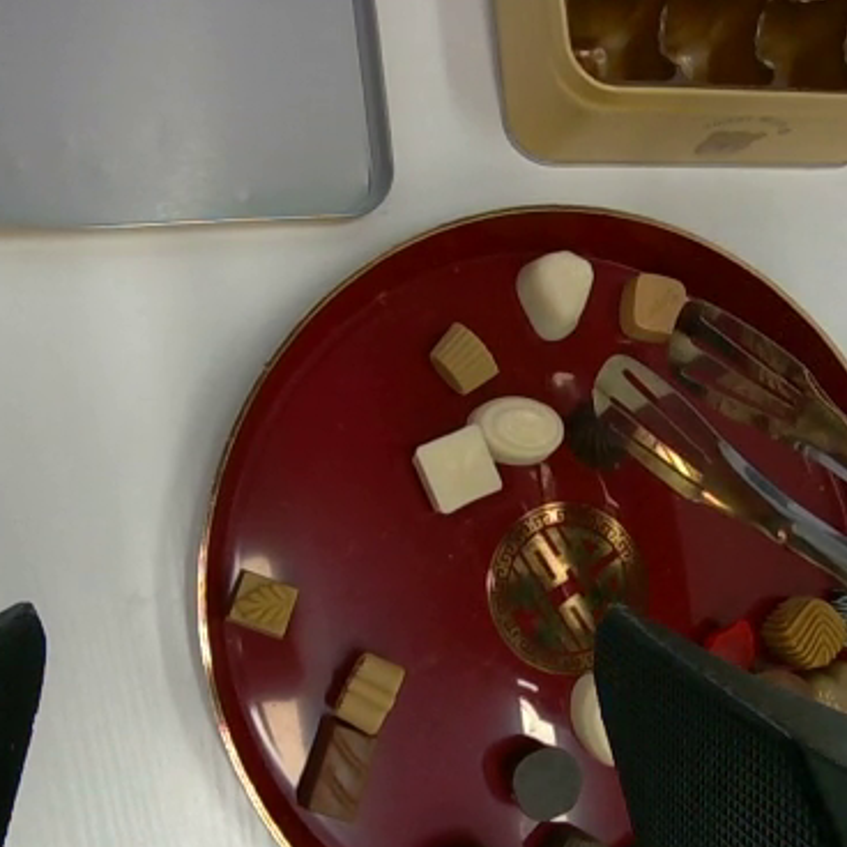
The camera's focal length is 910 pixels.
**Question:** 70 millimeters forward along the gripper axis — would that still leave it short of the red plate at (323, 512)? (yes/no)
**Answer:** Yes.

